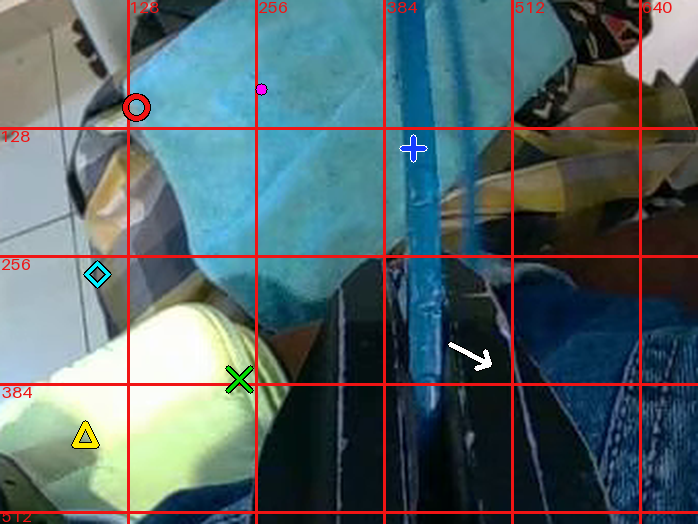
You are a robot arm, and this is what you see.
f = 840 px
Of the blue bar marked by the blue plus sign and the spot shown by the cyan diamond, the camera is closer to the blue bar marked by the blue plus sign.
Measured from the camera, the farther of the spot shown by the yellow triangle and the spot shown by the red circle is the spot shown by the red circle.
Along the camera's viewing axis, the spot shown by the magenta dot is 19.6 inches out.
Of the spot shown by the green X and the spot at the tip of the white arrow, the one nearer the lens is the spot at the tip of the white arrow.
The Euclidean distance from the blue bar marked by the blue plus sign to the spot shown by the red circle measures 17.9 inches.
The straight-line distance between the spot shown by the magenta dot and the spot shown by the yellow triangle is 8.7 inches.
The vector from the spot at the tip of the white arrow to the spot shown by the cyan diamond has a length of 22.0 inches.
